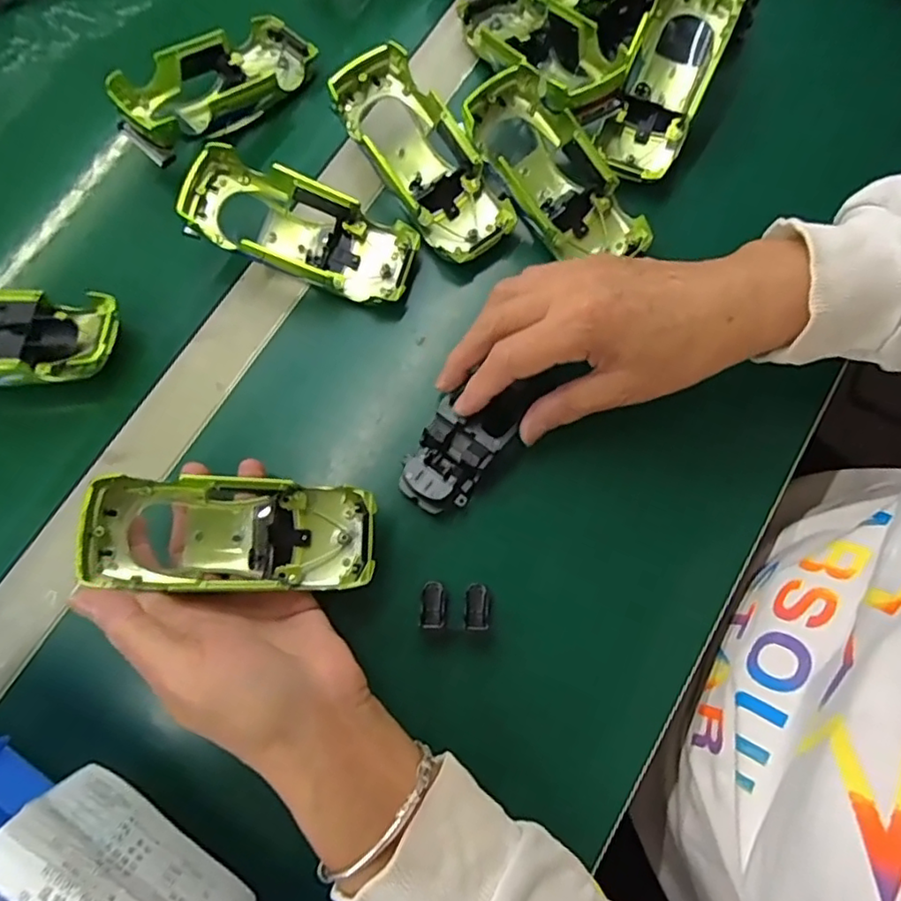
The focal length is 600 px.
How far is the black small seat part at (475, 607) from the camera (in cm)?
31.6
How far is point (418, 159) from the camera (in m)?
0.353
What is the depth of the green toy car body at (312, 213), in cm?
35.9
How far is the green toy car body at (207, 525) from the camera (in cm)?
30.1
